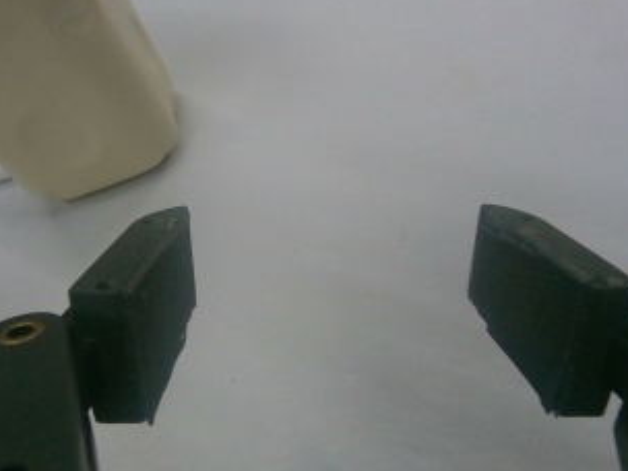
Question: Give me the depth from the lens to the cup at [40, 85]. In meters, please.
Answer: The cup at [40, 85] sits about 0.170 meters away.

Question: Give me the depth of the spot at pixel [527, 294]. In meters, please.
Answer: The spot at pixel [527, 294] sits about 0.084 meters away.

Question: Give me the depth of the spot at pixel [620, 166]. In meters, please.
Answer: The spot at pixel [620, 166] sits about 0.173 meters away.

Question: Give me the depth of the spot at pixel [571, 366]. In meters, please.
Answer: The spot at pixel [571, 366] sits about 0.074 meters away.

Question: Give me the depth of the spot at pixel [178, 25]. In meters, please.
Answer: The spot at pixel [178, 25] sits about 0.305 meters away.

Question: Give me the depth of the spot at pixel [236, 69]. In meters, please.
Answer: The spot at pixel [236, 69] sits about 0.262 meters away.

